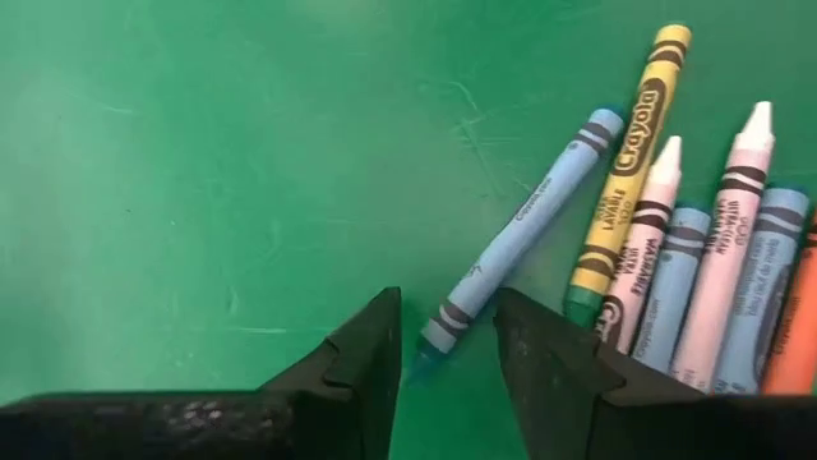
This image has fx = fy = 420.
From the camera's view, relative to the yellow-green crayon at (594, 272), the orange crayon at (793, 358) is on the right.
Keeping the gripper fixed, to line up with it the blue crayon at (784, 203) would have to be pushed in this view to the left.
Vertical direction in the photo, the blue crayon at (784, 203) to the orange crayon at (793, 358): down.
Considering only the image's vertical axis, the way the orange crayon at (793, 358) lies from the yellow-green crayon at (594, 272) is down.
